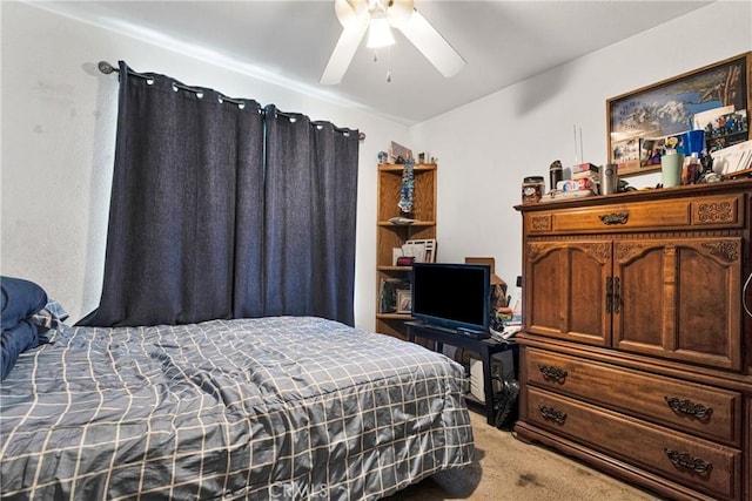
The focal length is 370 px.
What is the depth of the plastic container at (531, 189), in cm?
238.1
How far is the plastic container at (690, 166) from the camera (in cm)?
170.8
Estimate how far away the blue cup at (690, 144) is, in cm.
184.0
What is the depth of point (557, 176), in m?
2.418
